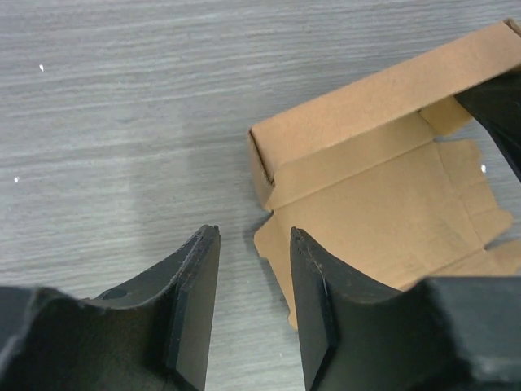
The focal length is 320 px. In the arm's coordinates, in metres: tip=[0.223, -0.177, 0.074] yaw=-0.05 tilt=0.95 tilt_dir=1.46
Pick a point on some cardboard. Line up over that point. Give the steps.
Cardboard: at (350, 167)
Spot straight below the gripper: (246, 231)
Error right in the image ≈ 0.070 m
Error up in the image ≈ 0.043 m
Image right, in the arm's axes = (cos(yaw), sin(yaw)) = (cos(-0.05), sin(-0.05)) = (0.999, -0.050)
Image up, in the arm's axes = (-sin(yaw), cos(yaw)) = (0.050, 0.999)
Move = error right × image right + error up × image up = 0.070 × (0.999, -0.050) + 0.043 × (0.050, 0.999) = (0.072, 0.039) m
New position = tip + move = (0.223, -0.177) + (0.072, 0.039) = (0.295, -0.138) m
Distance to move = √(0.072² + 0.039²) = 0.082 m
Lined up before moving (within 0.02 m)? 0.082 ≥ 0.02, so no
